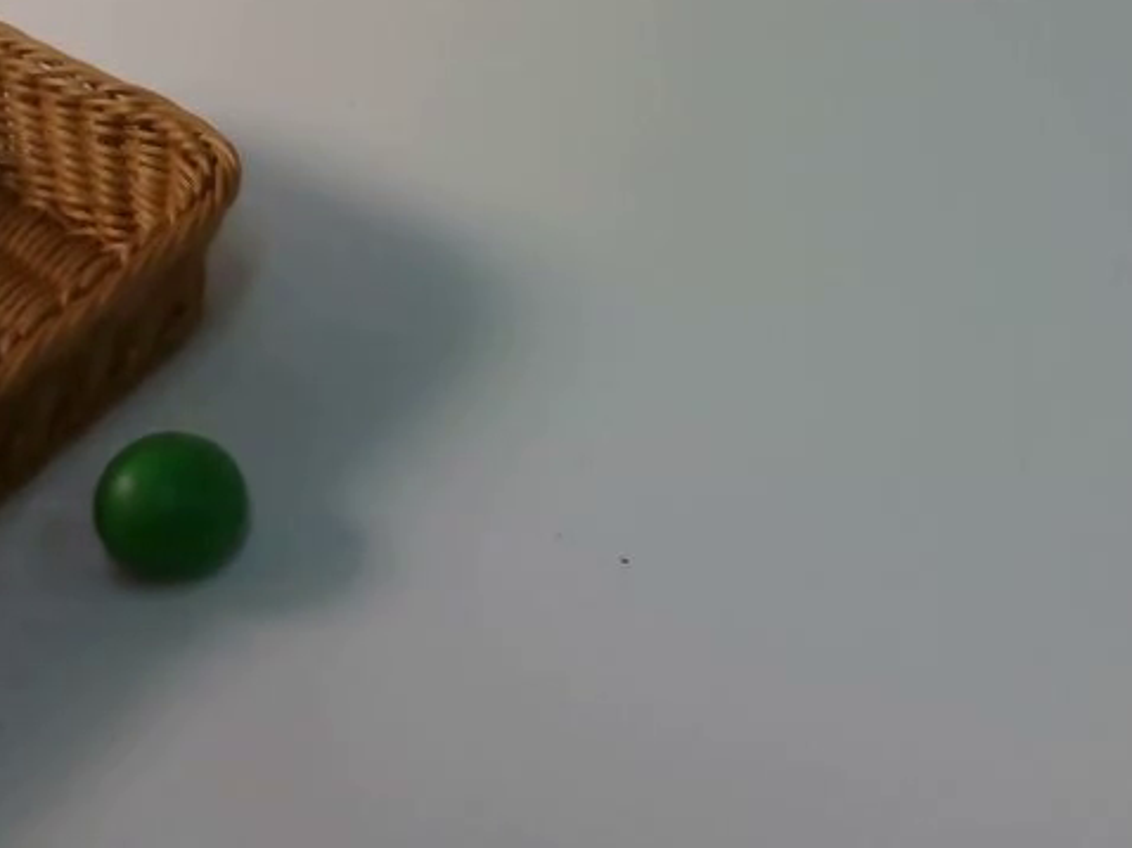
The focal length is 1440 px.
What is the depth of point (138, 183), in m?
0.525
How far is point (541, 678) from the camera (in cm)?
43.3
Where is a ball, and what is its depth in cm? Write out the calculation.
Pixel: (171, 505)
Opposite edges: (171, 432), (171, 583)
Apparent size = 583 - 432 = 151 px
Real size ~ 4.7 cm
Distance = focal length * real size / apparent size = 1440 * 4.7 / 151 = 44.8 cm
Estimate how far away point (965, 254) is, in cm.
54.1
